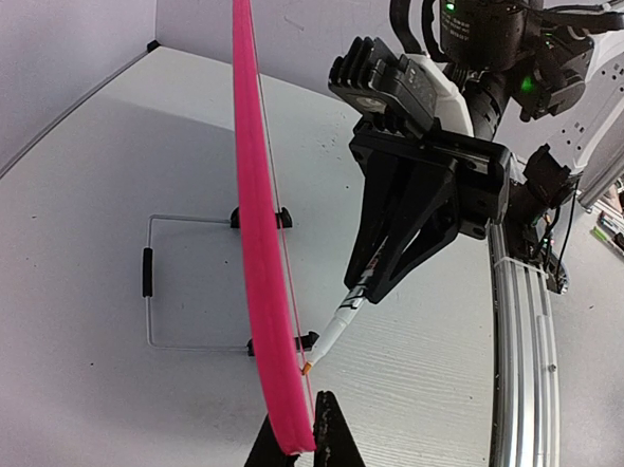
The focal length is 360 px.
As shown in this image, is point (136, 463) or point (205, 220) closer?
point (136, 463)

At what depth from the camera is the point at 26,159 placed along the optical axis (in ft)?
1.302

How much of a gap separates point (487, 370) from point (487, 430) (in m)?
0.078

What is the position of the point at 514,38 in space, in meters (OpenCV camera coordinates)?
(0.128, -0.121, 0.178)

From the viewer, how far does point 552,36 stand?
0.636 ft

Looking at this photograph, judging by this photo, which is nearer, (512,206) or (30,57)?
(30,57)

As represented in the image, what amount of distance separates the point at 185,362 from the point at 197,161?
0.277m

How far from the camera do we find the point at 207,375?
31.5 centimetres

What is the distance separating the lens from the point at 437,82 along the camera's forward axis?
6.10 inches

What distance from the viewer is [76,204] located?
38.2 centimetres

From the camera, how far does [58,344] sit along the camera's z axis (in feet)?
0.931

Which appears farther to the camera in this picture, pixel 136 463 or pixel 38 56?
pixel 38 56

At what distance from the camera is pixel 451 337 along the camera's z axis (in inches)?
16.05

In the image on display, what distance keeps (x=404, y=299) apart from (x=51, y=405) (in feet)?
1.326

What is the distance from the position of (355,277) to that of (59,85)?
573mm

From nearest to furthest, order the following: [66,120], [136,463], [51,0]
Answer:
[136,463] → [51,0] → [66,120]

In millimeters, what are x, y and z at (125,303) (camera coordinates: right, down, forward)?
(-191, 74, 332)

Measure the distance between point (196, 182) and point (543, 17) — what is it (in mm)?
419

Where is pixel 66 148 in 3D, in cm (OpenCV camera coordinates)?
(-35.6, -12.0, 42.7)

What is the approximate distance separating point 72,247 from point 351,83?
367mm

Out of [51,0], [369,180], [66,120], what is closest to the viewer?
[369,180]

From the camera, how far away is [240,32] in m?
0.097

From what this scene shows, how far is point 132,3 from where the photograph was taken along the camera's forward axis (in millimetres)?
533
